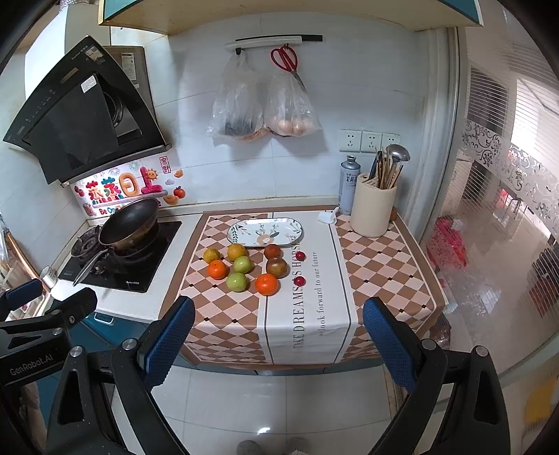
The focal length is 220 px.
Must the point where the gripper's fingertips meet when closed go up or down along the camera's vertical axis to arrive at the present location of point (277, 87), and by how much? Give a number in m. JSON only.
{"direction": "up", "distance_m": 0.521}

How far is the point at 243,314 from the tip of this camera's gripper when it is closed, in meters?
0.485

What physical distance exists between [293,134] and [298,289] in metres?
0.500

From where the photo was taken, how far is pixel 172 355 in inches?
3.33

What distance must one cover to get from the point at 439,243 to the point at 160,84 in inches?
50.12

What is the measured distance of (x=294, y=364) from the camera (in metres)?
0.704

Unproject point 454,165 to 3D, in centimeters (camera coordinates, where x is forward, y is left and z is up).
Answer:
(58.0, -66.9, 27.1)

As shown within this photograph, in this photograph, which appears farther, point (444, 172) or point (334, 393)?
point (334, 393)

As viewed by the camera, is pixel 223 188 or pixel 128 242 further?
pixel 223 188

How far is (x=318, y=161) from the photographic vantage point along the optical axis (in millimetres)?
831

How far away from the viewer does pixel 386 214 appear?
27.53 inches

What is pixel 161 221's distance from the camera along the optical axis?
96.4cm

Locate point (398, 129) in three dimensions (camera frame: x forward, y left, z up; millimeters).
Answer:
(705, -495, 441)

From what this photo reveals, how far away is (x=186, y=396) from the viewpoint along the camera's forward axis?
949 millimetres

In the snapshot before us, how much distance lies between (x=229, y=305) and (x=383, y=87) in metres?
0.933

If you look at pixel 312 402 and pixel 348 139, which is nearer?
pixel 348 139

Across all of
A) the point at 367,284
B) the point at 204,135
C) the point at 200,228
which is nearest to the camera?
the point at 367,284

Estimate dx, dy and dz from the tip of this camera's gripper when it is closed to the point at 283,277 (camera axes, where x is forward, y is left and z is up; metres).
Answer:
(0.534, -0.016, -0.087)

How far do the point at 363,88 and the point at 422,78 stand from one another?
28.3 cm

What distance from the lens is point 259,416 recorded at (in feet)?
2.897

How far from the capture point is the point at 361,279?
2.064 ft

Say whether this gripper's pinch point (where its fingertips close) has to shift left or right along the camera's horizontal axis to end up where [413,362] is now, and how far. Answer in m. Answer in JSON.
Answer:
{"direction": "right", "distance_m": 0.052}

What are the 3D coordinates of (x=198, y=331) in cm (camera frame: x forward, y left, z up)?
(55.8, 23.1, -27.2)

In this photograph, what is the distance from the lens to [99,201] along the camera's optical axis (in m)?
0.934

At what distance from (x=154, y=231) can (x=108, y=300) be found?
34.2 cm

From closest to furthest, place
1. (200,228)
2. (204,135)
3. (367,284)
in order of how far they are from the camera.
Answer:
(367,284)
(204,135)
(200,228)

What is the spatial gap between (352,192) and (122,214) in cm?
102.3
